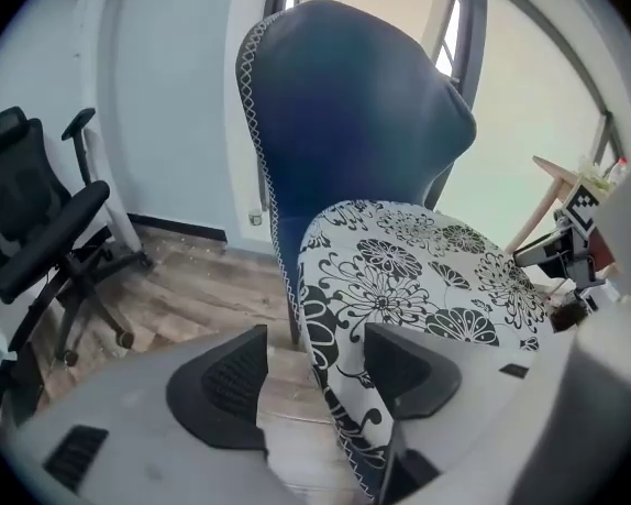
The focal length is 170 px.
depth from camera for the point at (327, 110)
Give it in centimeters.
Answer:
15.0
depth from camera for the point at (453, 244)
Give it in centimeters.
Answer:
22.3
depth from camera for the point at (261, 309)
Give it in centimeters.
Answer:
57.6
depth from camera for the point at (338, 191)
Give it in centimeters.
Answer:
24.8
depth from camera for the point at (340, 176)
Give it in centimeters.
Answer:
22.9
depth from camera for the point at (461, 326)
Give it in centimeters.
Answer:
12.9
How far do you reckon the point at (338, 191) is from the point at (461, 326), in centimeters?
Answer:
23.6
